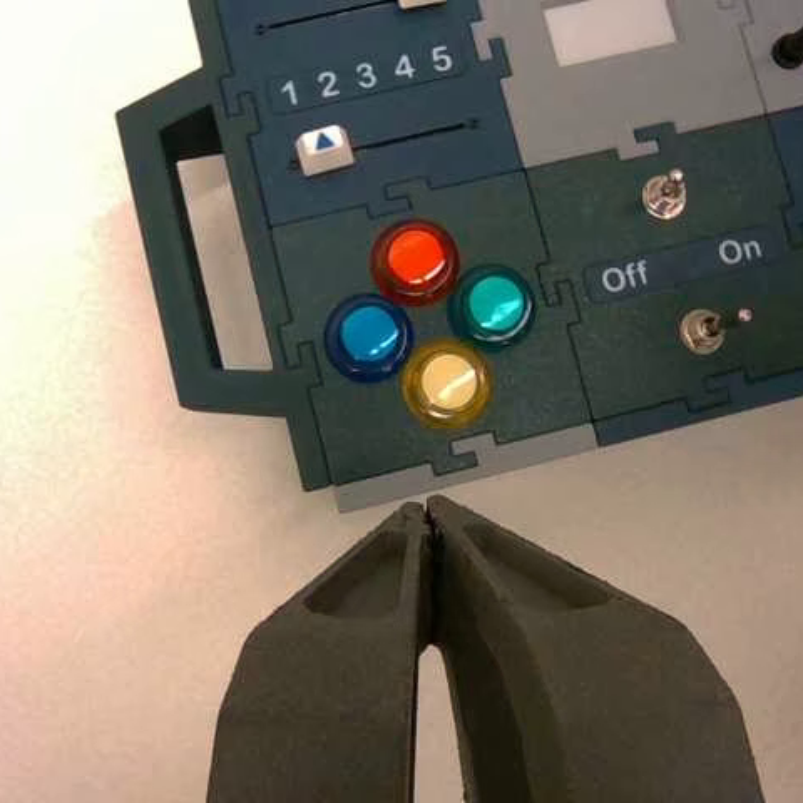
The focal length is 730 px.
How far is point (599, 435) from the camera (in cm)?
26.8
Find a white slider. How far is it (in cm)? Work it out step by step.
Pixel: (322, 151)
Endpoints: (297, 157), (351, 143)
Size in the image = √((351 − 297)² + (157 − 143)²) = 56 px
Real size ≈ 2.0 cm
Depth = focal length × real size ÷ size in the image = 730 × 2.0 ÷ 56 = 26.1 cm
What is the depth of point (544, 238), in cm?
27.3
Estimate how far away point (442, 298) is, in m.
0.267
